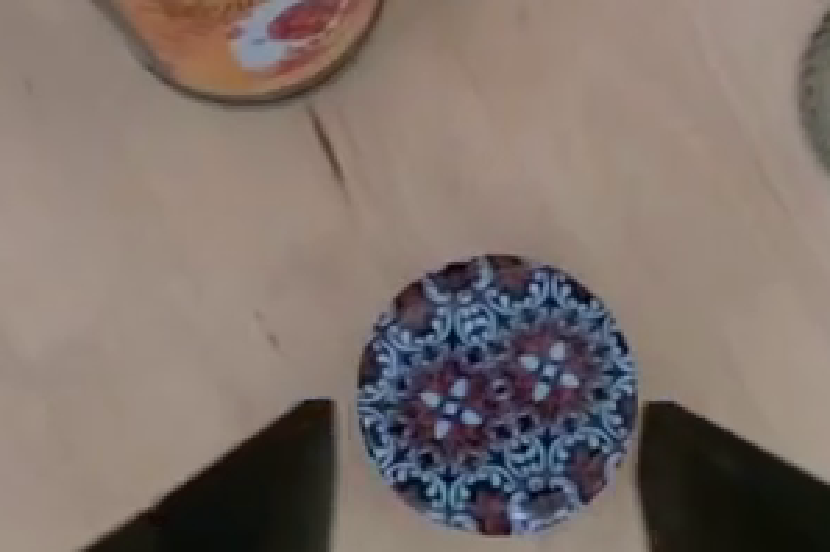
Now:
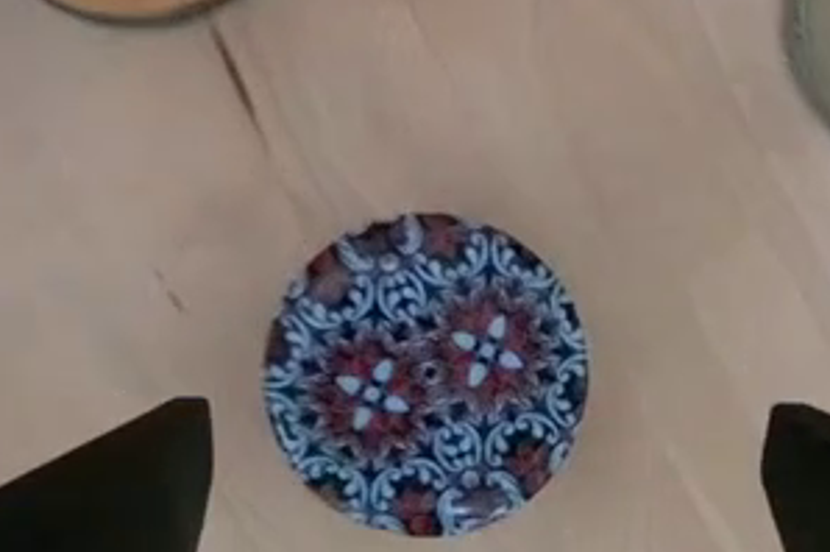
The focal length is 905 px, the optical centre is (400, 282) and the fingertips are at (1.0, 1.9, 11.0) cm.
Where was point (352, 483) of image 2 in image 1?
[433, 486]
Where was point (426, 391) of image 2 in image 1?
[497, 406]
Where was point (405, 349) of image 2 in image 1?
[478, 370]
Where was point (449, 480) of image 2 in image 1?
[517, 485]
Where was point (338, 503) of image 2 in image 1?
[419, 504]
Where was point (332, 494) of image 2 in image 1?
[415, 496]
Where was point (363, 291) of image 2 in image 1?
[443, 320]
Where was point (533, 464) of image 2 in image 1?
[590, 471]
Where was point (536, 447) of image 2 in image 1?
[592, 456]
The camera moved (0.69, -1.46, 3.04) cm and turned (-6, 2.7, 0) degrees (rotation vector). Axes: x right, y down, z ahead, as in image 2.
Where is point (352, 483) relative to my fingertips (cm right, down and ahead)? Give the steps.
Same point in image 1: (433, 486)
Lens distortion: small
Corrected for the turn = (433, 486) rotated by (6, -2.7, 0) degrees = (390, 388)
Disparity in y = 388 − 483 = -95 px
Pixels from centre = 388 − 282 = 106 px
Depth = (focal length × move down − pixels from centre × move ahead) ÷ disparity = (905 × (-1.46) − 106 × 3.04) ÷ (-95) = (-1321.3 − 322.24) ÷ (-95) = -1643.54 ÷ (-95) = 17.3 cm
Right of the camera = (x − centre x) × depth ÷ focal length = (352 − 400) × 17.3 ÷ 905 = -0.9 cm
Down from the camera = (y − centre y) × depth ÷ focal length = (483 − 282) × 17.3 ÷ 905 = 3.8 cm
From the fingertips = (right, down, depth) − fingertips = (-0.9, 3.8, 17.3) − (1.0, 1.9, 11.0) = (-1.9, 1.9, 6.3) cm
Would closing now pinch that exact spot? no
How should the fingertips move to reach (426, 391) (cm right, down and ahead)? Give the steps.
Same point in image 1: (497, 406)
Lens distortion: small
Corrected for the turn = (497, 406) rotated by (6, -2.7, 0) degrees = (453, 310)
Disparity in y = 310 − 391 = -81 px
Pixels from centre = 310 − 282 = 28 px
Depth = (focal length × move down − pixels from centre × move ahead) ÷ disparity = (905 × (-1.46) − 28 × 3.04) ÷ (-81) = (-1321.3 − 85.12) ÷ (-81) = -1406.42 ÷ (-81) = 17.4 cm
Right of the camera = (x − centre x) × depth ÷ focal length = (426 − 400) × 17.4 ÷ 905 = 0.5 cm
Down from the camera = (y − centre y) × depth ÷ focal length = (391 − 282) × 17.4 ÷ 905 = 2.1 cm
From the fingertips = (right, down, depth) − fingertips = (0.5, 2.1, 17.4) − (1.0, 1.9, 11.0) = (-0.5, 0.2, 6.4) cm
Would closing now pinch that exact spot? no
